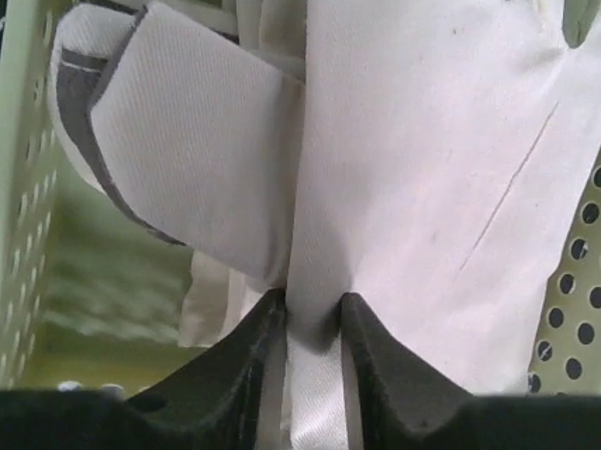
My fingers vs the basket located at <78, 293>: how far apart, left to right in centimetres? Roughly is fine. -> 9 cm to the left.
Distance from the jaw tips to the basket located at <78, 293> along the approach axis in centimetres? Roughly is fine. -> 4 cm.
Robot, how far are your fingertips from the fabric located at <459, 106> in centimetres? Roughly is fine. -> 7 cm.
